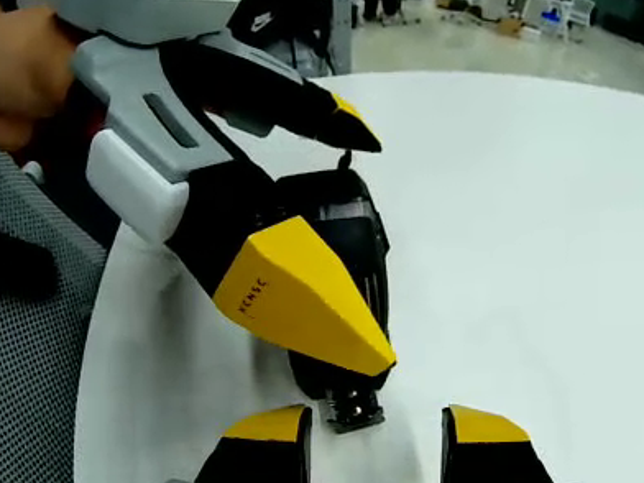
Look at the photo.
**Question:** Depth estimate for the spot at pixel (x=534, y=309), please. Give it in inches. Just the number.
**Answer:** 7.1

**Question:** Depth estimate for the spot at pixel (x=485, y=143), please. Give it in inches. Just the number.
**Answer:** 11.8

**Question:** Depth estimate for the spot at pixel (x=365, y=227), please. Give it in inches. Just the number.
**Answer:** 5.3

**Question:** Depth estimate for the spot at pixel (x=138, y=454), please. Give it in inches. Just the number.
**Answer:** 5.7

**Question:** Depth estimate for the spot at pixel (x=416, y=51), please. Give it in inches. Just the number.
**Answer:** 99.6

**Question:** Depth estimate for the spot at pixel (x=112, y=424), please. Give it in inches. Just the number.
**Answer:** 6.1

